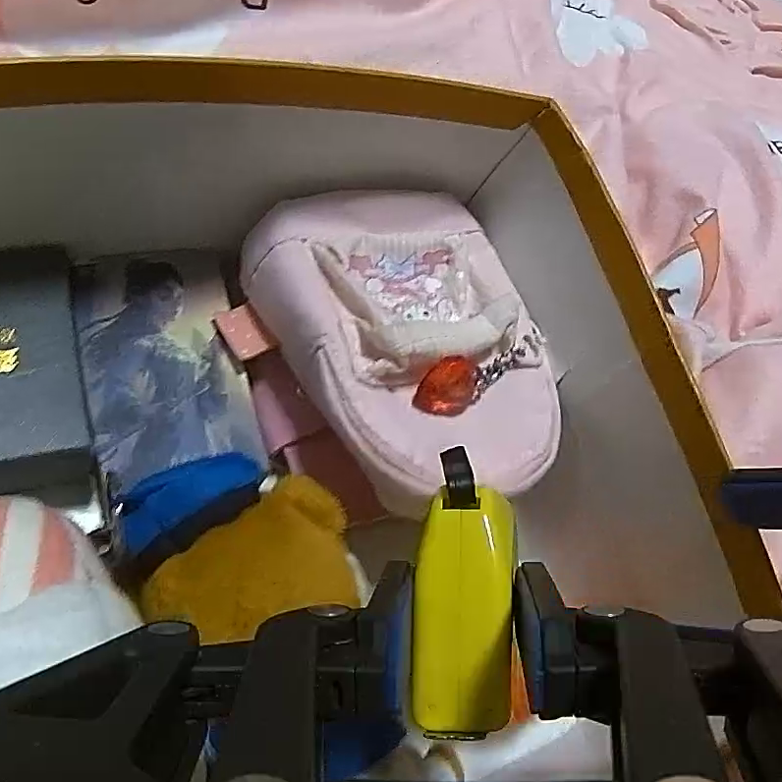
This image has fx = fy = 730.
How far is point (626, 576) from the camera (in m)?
0.244
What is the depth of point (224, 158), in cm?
21.0
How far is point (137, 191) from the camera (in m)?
0.206
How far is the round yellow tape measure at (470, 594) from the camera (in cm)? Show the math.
Physical size ~ 1.8 cm
Endpoints: (413, 592), (513, 596)
Size in pixels = sqrt((513 - 413)**2 + (596 - 592)**2) = 100 px
Distance from the camera = focal length * physical size / size in pixels = 730 * 1.8 / 100 = 13.1 cm
